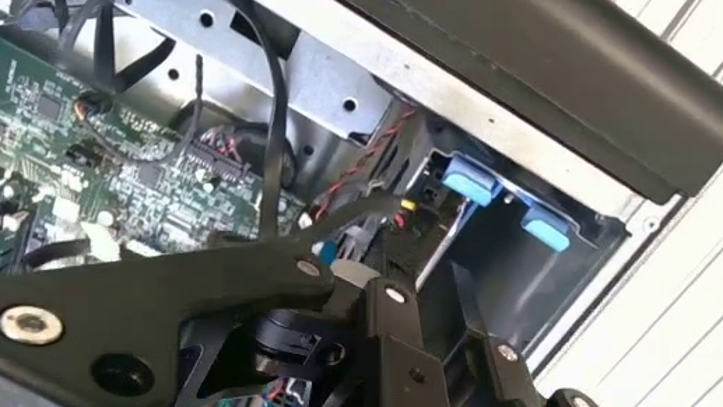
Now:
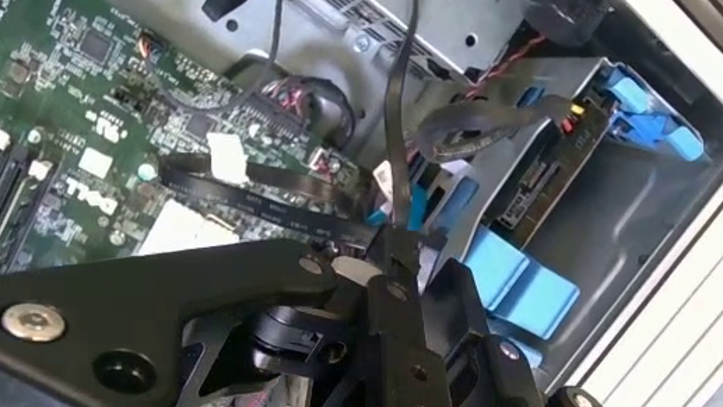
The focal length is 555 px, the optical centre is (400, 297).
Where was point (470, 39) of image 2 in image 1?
[349, 104]
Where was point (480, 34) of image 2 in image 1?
[359, 98]
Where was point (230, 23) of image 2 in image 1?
[170, 72]
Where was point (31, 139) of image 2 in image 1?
[5, 193]
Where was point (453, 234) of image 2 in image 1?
hidden
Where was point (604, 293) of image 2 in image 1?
hidden
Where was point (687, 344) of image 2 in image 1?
[712, 376]
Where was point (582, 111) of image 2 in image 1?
[413, 206]
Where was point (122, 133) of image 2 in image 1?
[84, 183]
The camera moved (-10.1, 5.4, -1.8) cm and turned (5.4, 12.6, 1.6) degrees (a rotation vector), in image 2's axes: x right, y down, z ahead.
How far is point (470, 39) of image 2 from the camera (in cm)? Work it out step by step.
Match in image 1: (349, 104)
Lens distortion: small
With the camera's turn undone = (349, 104) rotated by (-5.4, -12.6, -1.6) degrees = (220, 157)
Shift in x = 220 - 470 = -250 px
Pixels from centre = 220 - 400 = -180 px
Depth = (focal length * move right - pixels from centre * move ahead) / shift = (555 * (-10.1) - (-180) * (-1.8)) / (-250) = (-5605.5 - 324) / (-250) = -5929.5 / (-250) = 23.7 cm
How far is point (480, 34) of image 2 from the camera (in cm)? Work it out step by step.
Match in image 1: (359, 98)
Lens distortion: small
With the camera's turn undone = (359, 98) rotated by (-5.4, -12.6, -1.6) degrees = (230, 151)
Shift in x = 230 - 480 = -250 px
Pixels from centre = 230 - 400 = -170 px
Depth = (focal length * move right - pixels from centre * move ahead) / shift = (555 * (-10.1) - (-170) * (-1.8)) / (-250) = (-5605.5 - 306) / (-250) = -5911.5 / (-250) = 23.6 cm
